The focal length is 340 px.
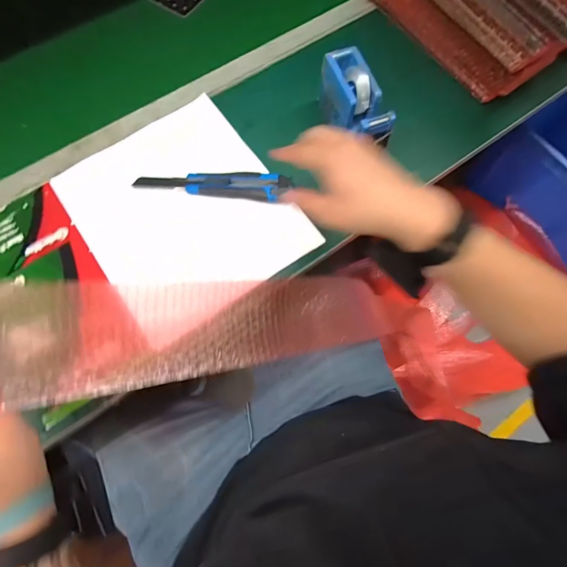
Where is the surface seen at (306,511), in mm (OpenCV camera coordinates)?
(17, 164, 246)

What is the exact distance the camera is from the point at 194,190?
456 millimetres

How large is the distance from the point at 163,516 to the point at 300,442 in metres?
0.258

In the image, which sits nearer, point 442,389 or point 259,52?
point 259,52

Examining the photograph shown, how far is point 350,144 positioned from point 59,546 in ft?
1.377

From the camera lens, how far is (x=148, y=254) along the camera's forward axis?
18.04 inches

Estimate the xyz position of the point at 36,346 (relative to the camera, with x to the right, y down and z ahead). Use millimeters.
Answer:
(-274, 71, 380)

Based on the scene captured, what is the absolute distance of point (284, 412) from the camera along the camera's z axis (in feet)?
1.596

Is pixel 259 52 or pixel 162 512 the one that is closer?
pixel 162 512

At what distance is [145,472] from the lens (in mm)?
482

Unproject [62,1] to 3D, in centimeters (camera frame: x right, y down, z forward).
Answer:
(-50.0, -63.9, 77.6)

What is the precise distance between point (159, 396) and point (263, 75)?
22.02 inches

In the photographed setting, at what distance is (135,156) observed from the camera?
0.478m

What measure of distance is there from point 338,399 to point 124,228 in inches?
14.61

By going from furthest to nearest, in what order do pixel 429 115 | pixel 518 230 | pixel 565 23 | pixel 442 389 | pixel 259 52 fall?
pixel 518 230 > pixel 442 389 > pixel 429 115 > pixel 259 52 > pixel 565 23

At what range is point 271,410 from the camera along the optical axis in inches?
19.56

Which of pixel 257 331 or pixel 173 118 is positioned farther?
pixel 173 118

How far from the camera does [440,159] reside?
24.35 inches

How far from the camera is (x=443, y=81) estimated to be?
21.72 inches

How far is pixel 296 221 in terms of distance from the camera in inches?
17.55

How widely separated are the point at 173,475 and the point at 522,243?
1233mm

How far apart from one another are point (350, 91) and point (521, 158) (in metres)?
0.957

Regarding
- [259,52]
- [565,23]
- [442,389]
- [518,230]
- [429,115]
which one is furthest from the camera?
[518,230]
